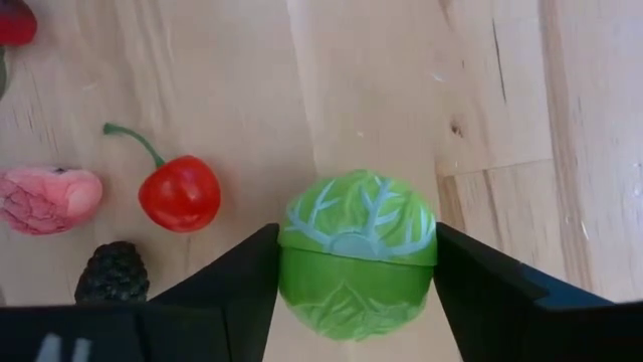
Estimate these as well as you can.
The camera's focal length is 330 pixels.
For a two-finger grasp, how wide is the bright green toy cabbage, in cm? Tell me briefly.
The bright green toy cabbage is roughly 4.3 cm across.
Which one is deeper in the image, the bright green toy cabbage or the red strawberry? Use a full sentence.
Of the red strawberry and the bright green toy cabbage, the one with the larger depth is the red strawberry.
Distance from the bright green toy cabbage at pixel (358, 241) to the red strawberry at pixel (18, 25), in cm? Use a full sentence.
Measured in 3D, the distance from the red strawberry at pixel (18, 25) to the bright green toy cabbage at pixel (358, 241) is 13.6 cm.
